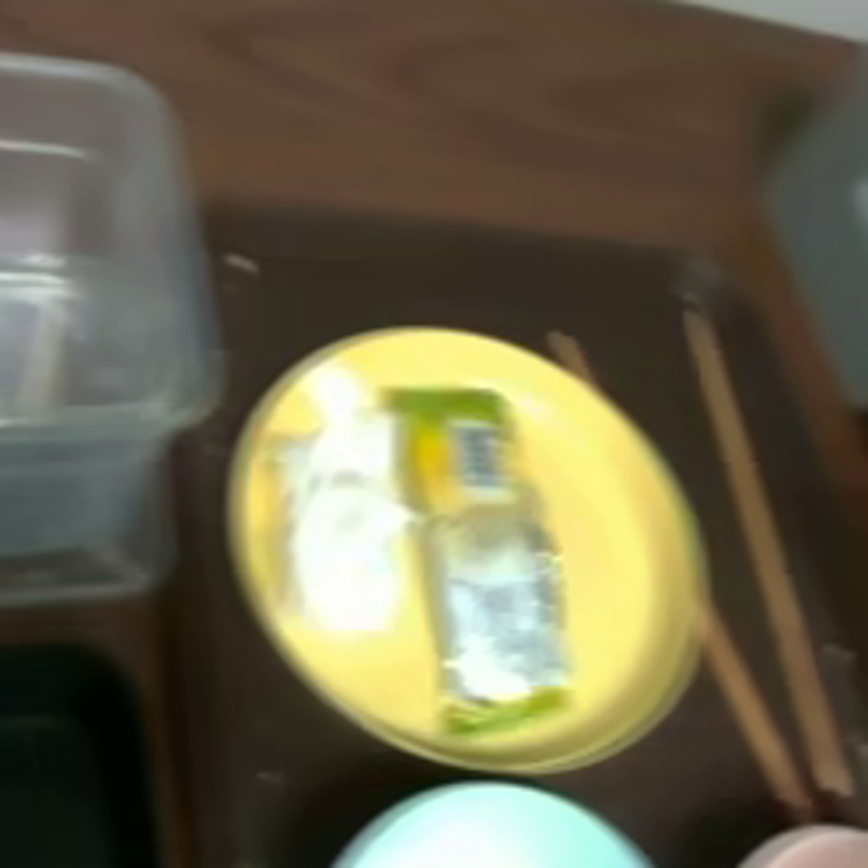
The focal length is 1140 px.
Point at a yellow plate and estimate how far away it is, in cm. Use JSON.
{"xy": [621, 526], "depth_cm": 46.9}
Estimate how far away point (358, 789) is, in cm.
38.4
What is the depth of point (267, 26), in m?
0.547
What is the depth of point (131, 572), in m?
0.385
